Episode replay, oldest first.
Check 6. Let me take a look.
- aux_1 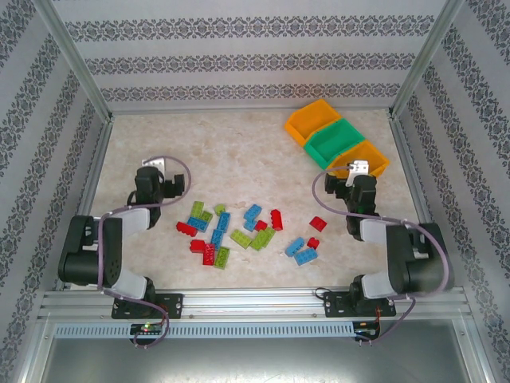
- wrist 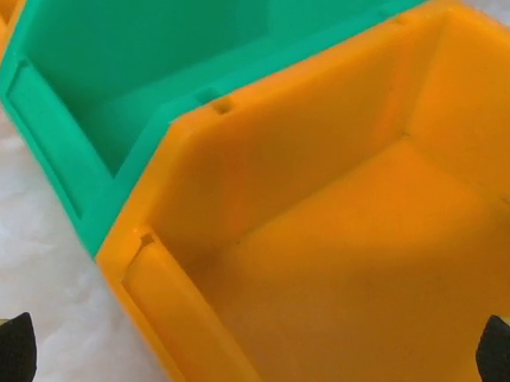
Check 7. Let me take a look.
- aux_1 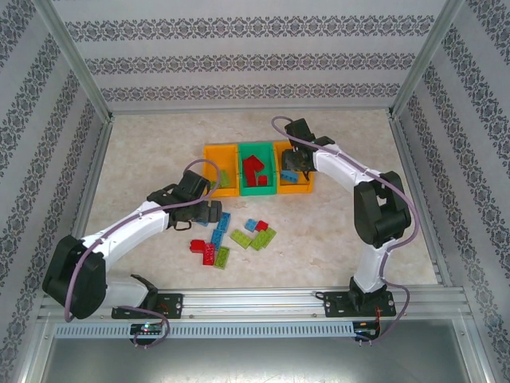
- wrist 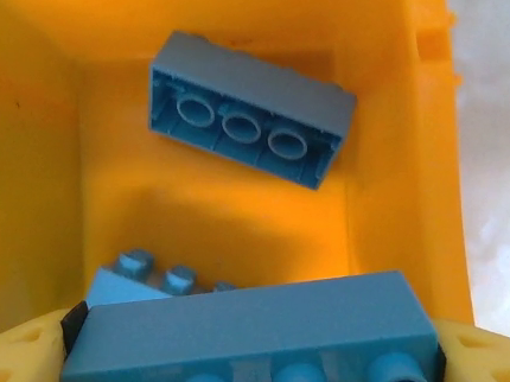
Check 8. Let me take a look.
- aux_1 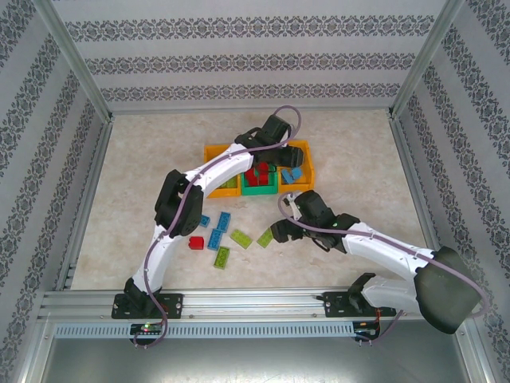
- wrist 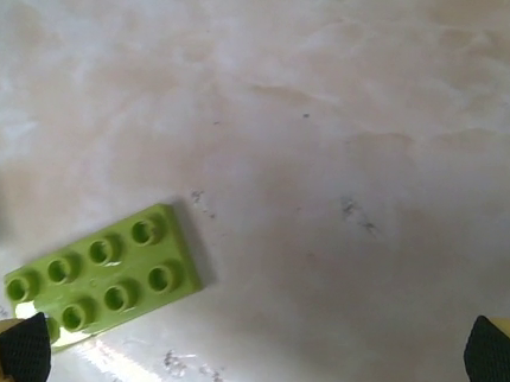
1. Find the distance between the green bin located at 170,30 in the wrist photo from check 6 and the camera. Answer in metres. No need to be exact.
I'd estimate 0.26 metres.
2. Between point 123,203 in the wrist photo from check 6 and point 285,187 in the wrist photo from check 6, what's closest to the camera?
Point 123,203 in the wrist photo from check 6 is the nearer one.
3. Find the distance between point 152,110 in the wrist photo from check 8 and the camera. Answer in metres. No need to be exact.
0.17 metres from the camera.
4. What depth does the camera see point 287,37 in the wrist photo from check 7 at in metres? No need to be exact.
Approximately 0.15 metres.
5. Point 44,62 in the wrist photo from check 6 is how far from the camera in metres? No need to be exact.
Roughly 0.22 metres.
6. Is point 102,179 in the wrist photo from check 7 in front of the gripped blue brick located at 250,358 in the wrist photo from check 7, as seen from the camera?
No.
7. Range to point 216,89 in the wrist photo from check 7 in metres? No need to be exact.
0.14 metres.
